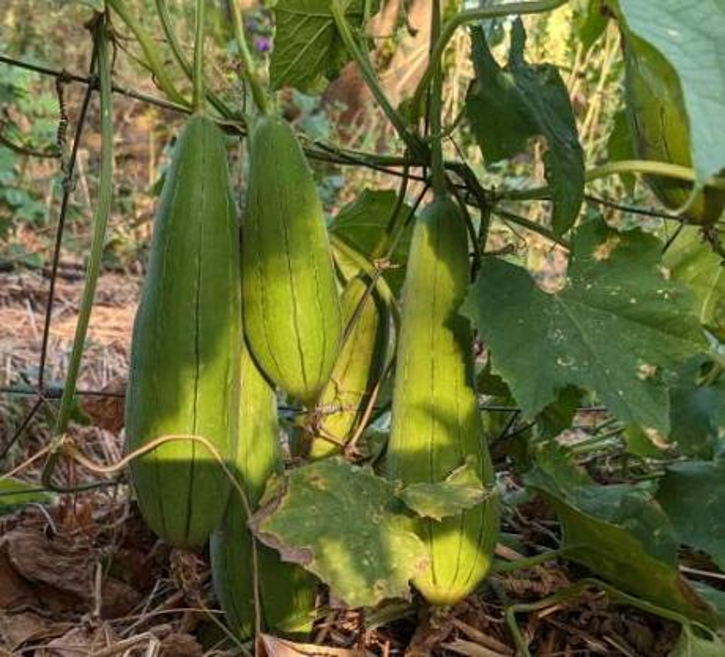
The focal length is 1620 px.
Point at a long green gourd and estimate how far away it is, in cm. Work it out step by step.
Position in the image: (186, 344)
Endpoints: (177, 545), (199, 114)
Size in the image = √((199 - 177)² + (545 - 114)²) = 432 px
True size ≈ 31.6 cm
Distance = focal length × true size / size in the image = 1620 × 31.6 / 432 = 118.5 cm
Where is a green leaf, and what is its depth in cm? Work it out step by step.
Position in the image: (588, 325)
Endpoints: (462, 312), (702, 337)
Size in the image = √((702 - 462)² + (337 - 312)²) = 241 px
True size ≈ 18.2 cm
Distance = focal length × true size / size in the image = 1620 × 18.2 / 241 = 122.3 cm
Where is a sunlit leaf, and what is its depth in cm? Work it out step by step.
Position in the image: (344, 531)
Endpoints: (279, 489), (412, 577)
Size in the image = √((412 - 279)² + (577 - 489)²) = 159 px
True size ≈ 11.5 cm
Distance = focal length × true size / size in the image = 1620 × 11.5 / 159 = 117.2 cm
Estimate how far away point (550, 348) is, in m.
1.203
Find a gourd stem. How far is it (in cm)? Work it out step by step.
Position in the image: (95, 241)
Endpoints: (48, 482), (104, 14)
Size in the image = √((104 - 48)² + (482 - 14)²) = 471 px
True size ≈ 35.3 cm
Distance = focal length × true size / size in the image = 1620 × 35.3 / 471 = 121.4 cm
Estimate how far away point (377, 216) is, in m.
1.501
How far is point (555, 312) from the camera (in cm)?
122.9
